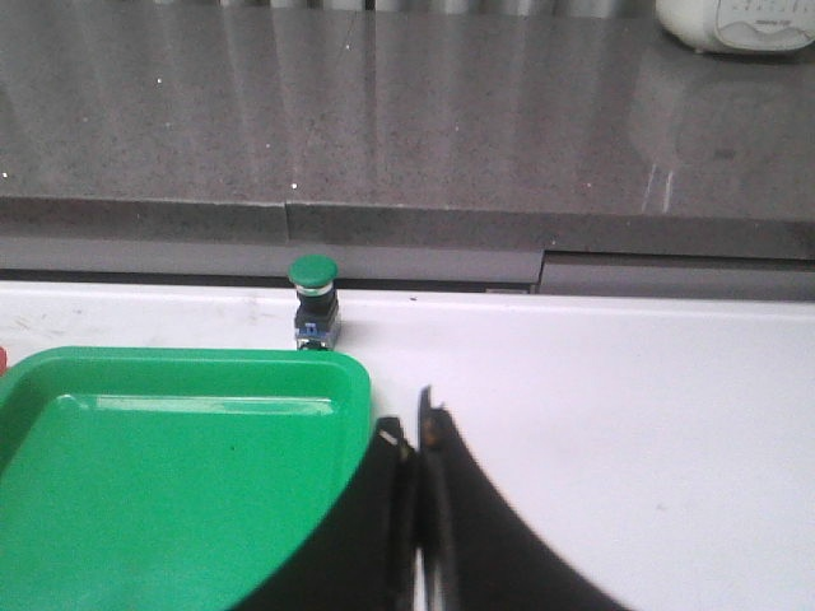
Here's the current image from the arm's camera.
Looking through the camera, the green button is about 484 mm away.
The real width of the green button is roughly 36 mm.
